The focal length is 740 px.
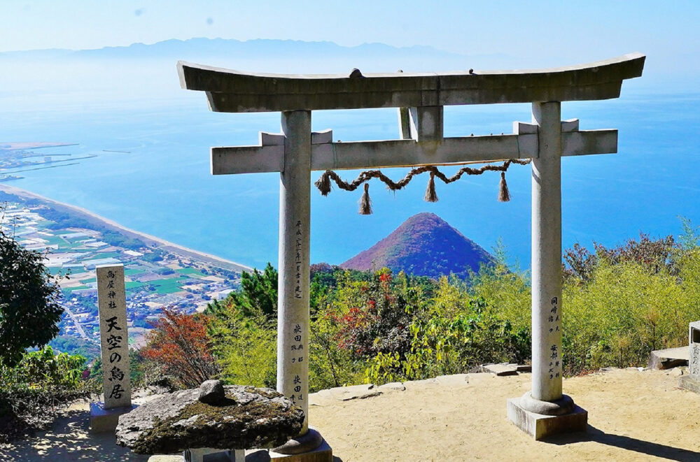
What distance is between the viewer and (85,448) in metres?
7.85

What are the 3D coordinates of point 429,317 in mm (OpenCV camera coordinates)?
(1270, 1388, 11906)

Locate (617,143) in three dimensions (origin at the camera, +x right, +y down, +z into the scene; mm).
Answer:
(2638, -864, 7355)

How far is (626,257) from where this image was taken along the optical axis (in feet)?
51.8

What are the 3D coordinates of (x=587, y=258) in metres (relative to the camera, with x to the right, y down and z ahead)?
(5.50, 0.65, 17.22)

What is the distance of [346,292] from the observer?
12.9 m

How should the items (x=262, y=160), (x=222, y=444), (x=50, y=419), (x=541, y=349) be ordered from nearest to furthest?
(x=222, y=444) → (x=262, y=160) → (x=541, y=349) → (x=50, y=419)

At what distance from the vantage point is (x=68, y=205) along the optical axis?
64.5 m

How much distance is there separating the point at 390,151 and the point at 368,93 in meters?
0.57

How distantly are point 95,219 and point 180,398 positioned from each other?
5992cm

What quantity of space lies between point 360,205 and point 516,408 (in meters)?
2.62

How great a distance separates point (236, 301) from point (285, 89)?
9.78 m

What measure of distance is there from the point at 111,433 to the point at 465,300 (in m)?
6.28

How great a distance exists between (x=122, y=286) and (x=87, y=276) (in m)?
34.6

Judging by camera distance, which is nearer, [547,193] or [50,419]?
[547,193]

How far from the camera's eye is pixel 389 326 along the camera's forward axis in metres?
12.1

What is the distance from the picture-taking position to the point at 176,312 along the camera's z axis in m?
14.2

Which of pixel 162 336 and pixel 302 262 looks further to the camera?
pixel 162 336

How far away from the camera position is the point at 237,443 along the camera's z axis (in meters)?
4.30

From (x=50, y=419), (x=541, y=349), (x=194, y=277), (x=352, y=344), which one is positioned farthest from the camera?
(x=194, y=277)

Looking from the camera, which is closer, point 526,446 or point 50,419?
point 526,446

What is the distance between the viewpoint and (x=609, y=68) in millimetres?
6973

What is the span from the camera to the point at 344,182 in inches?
264
